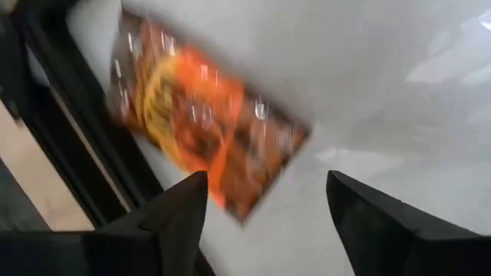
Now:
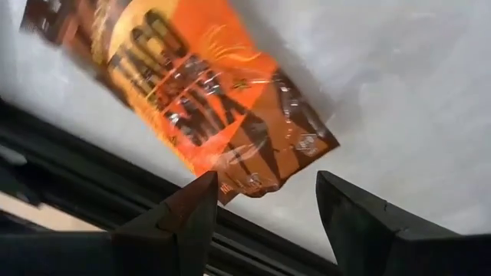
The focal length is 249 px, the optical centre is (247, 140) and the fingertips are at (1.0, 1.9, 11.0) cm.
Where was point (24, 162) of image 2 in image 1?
[43, 82]
